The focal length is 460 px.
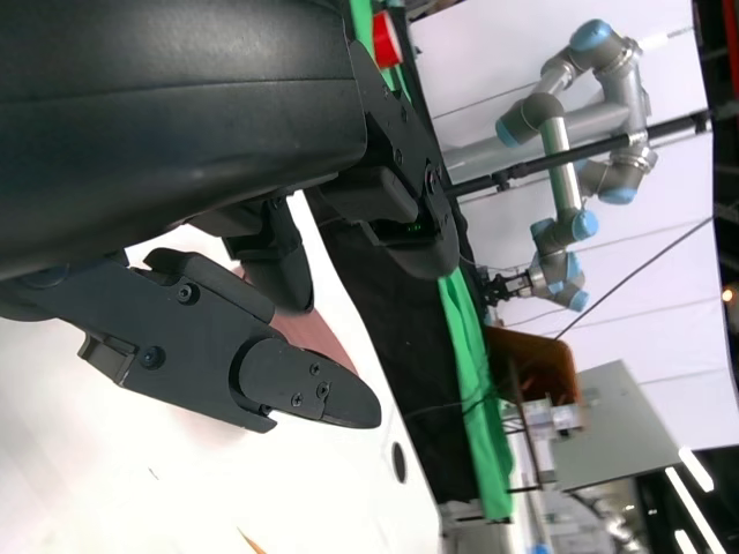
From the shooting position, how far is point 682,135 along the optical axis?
1742 mm

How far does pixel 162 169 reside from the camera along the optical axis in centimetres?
6.3

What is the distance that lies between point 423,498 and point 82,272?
76.1cm

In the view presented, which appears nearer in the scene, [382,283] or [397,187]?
[397,187]

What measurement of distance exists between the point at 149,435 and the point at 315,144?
24.8 cm

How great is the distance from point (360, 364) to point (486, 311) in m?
0.878

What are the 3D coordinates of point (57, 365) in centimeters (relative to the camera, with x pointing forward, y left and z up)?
(22.5, 15.8, -4.4)

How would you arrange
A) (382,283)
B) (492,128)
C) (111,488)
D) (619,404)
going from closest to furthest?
(111,488), (382,283), (619,404), (492,128)

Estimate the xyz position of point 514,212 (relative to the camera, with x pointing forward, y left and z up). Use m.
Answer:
(1.881, -0.570, 0.264)

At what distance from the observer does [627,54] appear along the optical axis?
58.13 inches

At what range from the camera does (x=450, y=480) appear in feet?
3.448

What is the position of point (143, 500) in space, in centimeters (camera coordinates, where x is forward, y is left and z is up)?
(25.0, 12.8, -12.3)

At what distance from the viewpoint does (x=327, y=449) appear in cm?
47.5

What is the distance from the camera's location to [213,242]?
387 millimetres

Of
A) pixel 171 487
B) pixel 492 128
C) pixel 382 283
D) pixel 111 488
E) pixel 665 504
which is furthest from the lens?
pixel 665 504

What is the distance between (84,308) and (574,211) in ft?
4.299

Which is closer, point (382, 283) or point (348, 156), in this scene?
point (348, 156)

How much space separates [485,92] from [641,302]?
1.147 m

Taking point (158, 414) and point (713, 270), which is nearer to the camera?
point (158, 414)

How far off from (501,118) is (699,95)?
2.700 feet

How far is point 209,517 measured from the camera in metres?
0.293

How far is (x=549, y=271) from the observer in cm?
133.2

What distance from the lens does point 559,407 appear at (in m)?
1.032
